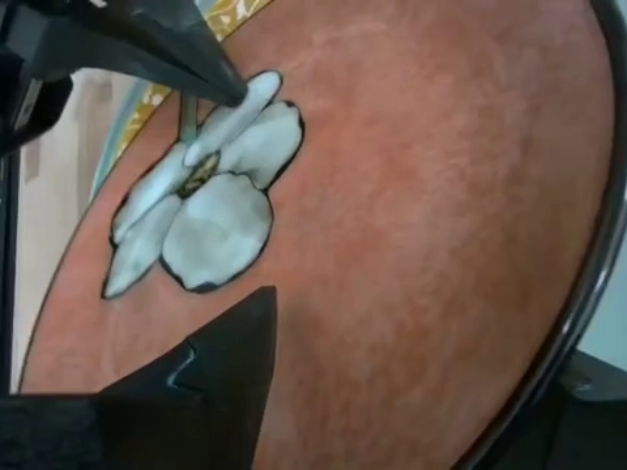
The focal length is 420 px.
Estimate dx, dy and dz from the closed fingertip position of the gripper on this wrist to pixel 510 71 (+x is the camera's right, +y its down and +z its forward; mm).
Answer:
(42, -65, 11)

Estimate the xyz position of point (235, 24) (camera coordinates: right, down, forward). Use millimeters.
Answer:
(-37, -101, 204)

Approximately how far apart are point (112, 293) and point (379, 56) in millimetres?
156

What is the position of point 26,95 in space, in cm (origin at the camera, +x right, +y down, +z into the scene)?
(-12.7, -6.2, 19.2)

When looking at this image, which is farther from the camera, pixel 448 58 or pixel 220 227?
pixel 220 227

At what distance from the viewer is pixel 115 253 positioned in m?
0.206

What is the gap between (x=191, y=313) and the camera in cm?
17.7

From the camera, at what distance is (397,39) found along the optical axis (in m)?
0.154

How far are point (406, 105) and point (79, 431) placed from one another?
0.447 feet

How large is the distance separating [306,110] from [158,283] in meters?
0.098

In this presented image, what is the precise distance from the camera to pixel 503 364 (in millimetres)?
74

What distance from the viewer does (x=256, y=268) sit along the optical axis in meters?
0.168

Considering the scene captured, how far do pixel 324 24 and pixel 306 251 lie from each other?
99 mm

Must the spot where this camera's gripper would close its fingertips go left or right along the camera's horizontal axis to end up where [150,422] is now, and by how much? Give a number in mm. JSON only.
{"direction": "left", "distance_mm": 32}

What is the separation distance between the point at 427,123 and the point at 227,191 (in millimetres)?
88

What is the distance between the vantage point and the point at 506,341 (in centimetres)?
7.6

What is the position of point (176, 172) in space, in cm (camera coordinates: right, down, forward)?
(-6.3, -2.9, 20.0)

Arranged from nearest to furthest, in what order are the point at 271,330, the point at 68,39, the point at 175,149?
the point at 271,330 → the point at 68,39 → the point at 175,149

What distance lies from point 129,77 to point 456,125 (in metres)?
0.223

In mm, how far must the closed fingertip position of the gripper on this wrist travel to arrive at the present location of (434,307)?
20

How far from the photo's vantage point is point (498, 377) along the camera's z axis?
0.247ft

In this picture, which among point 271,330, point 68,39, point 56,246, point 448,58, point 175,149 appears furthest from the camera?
point 56,246

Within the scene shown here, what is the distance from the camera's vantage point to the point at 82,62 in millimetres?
175

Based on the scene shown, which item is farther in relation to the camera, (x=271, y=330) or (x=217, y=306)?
(x=217, y=306)

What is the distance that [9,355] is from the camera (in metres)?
0.268

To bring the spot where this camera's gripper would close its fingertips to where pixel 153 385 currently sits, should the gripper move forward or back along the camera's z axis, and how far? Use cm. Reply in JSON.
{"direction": "back", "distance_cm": 4.9}
